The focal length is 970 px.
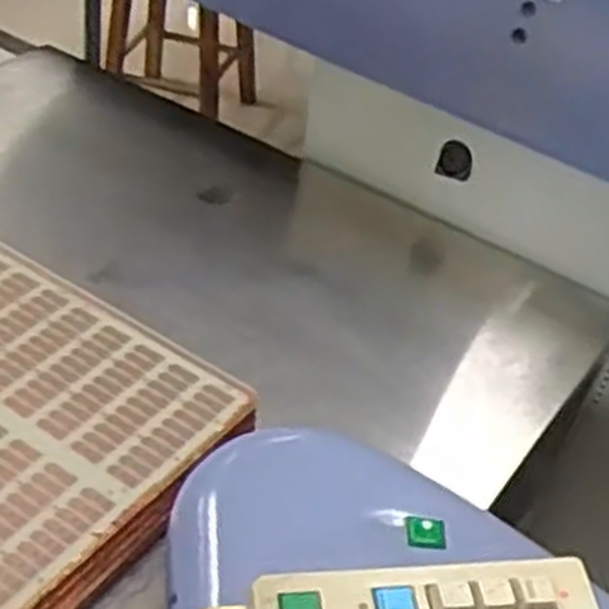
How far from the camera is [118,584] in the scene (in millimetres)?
586

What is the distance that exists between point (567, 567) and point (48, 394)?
34.8 centimetres

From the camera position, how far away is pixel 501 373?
78.9 centimetres

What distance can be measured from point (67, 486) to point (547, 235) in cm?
50.1

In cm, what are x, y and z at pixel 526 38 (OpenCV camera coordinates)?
(16.3, -19.5, 75.2)

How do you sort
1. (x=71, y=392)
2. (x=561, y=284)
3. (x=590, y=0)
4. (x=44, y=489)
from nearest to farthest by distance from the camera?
1. (x=44, y=489)
2. (x=71, y=392)
3. (x=590, y=0)
4. (x=561, y=284)

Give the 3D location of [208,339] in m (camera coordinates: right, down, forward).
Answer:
(-0.076, 0.028, 0.766)

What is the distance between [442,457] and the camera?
28.40 inches

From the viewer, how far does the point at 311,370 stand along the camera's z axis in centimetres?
76.5

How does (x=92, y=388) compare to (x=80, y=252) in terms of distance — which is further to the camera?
(x=80, y=252)

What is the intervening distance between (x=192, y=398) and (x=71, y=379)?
0.275ft

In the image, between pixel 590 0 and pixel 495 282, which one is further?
pixel 495 282

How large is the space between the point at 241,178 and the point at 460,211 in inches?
8.26

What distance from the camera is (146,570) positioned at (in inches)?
23.60

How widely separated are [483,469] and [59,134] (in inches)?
22.18

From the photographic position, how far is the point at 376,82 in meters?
0.871

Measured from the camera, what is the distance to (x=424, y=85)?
2.806 ft

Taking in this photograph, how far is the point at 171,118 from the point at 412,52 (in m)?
0.299

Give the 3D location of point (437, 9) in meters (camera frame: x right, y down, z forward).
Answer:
(0.104, -0.232, 0.804)

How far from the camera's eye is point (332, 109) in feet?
3.016

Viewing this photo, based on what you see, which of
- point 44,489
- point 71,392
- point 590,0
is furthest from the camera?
point 590,0

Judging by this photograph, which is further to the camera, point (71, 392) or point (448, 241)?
point (448, 241)

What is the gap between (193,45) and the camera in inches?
90.77
